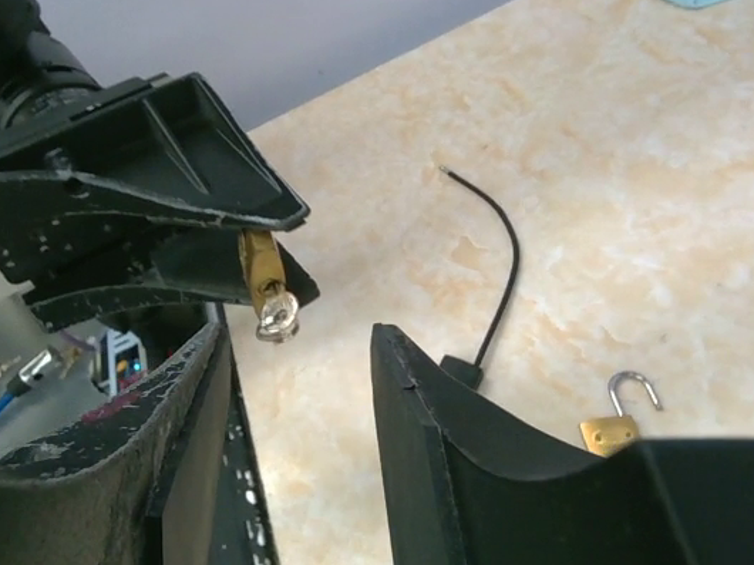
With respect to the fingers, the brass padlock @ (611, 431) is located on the right.
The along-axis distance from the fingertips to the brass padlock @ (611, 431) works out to 3.9 in.
